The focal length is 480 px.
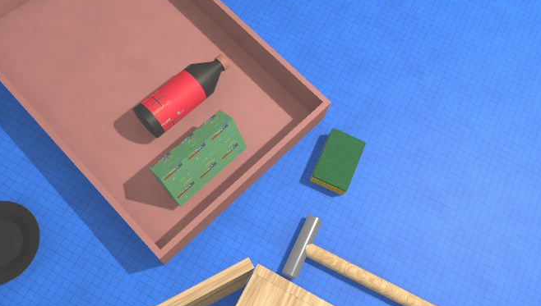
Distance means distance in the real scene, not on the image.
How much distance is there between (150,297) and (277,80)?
1.517 ft

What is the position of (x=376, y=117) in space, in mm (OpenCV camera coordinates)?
(210, -70, 953)

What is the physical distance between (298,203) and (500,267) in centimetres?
38.0

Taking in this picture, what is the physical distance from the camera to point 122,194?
85.5cm

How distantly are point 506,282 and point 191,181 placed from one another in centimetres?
58.3

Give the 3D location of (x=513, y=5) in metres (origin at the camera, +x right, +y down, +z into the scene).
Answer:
(0.545, -0.332, 1.077)

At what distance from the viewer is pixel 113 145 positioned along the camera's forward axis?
88.3 cm

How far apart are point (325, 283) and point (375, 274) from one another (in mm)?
89

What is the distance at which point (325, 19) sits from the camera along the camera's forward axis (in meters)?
1.020

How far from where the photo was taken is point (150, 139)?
89.3cm

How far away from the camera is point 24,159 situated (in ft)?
2.829

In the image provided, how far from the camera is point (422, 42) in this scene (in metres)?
1.022

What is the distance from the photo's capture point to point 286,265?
2.700ft

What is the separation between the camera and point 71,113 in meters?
0.896

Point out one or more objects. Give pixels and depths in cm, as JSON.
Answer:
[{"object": "sponge", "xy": [338, 162], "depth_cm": 88.0}, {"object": "bottle", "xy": [180, 95], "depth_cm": 85.5}, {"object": "hammer", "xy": [367, 279], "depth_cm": 82.2}]
